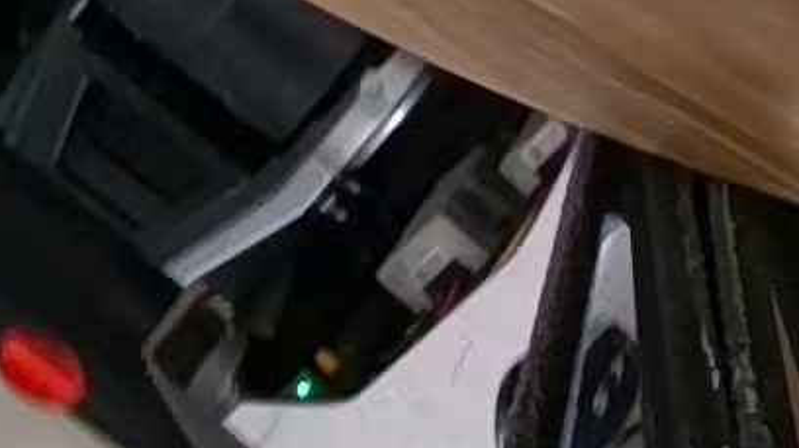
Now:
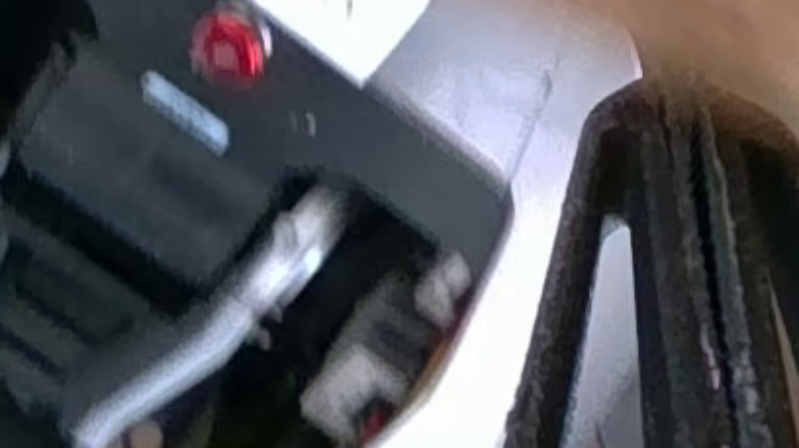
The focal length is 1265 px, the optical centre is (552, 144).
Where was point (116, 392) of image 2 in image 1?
[192, 242]
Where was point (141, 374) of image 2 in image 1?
[218, 226]
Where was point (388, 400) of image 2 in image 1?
[468, 268]
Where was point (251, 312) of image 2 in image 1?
[331, 167]
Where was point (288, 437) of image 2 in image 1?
[360, 317]
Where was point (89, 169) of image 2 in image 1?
[171, 11]
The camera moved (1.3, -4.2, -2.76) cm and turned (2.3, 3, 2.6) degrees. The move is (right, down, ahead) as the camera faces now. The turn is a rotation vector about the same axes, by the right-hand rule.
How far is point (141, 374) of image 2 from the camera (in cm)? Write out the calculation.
Match in image 1: (218, 226)
Lens distortion: small
With the camera's turn undone = (218, 226) rotated by (-2.3, -3, -2.6) degrees = (150, 296)
Shift in y = 296 - 374 = -78 px
Pixels from centre = 296 - 144 = 152 px
Depth = (focal length * move down - pixels from centre * move ahead) / shift = (1265 * (-4.2) - 152 * (-2.76)) / (-78) = (-5313 - (-419.52)) / (-78) = -4893.48 / (-78) = 62.7 cm
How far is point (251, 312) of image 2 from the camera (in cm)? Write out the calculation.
Match in image 1: (331, 167)
Lens distortion: small
With the camera's turn undone = (331, 167) rotated by (-2.3, -3, -2.6) degrees = (264, 230)
Shift in y = 230 - 312 = -82 px
Pixels from centre = 230 - 144 = 86 px
Depth = (focal length * move down - pixels from centre * move ahead) / shift = (1265 * (-4.2) - 86 * (-2.76)) / (-82) = (-5313 - (-237.36)) / (-82) = -5075.64 / (-82) = 61.9 cm
